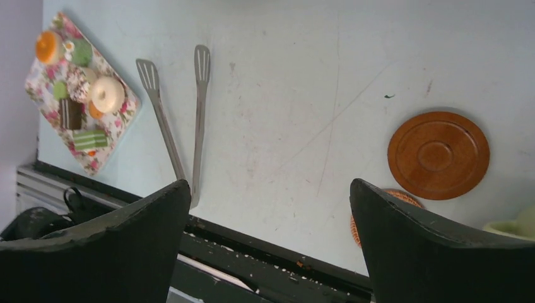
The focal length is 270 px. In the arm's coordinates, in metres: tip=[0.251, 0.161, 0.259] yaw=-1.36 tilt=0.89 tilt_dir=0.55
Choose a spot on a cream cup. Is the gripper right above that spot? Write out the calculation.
Cream cup: pixel (514, 225)
Spot straight below the gripper: (339, 152)
Gap right in the picture: about 0.199 m
Gap up in the picture: about -0.080 m
Picture right, in the arm's axes = (cos(yaw), sin(yaw)) = (cos(-1.36), sin(-1.36)) = (0.209, -0.978)
Picture up, in the arm's axes = (-sin(yaw), cos(yaw)) = (0.978, 0.209)
Move = gap right * picture right + gap up * picture up = 0.199 * (0.209, -0.978) + (-0.080) * (0.978, 0.209) = (-0.037, -0.211) m
Goal = tip + move = (0.251, 0.161) + (-0.037, -0.211) = (0.214, -0.050) m
Distance to move = sqrt((-0.037)^2 + (-0.211)^2) = 0.214 m
Lined up (within 0.02 m)? 0.214 >= 0.02, so no
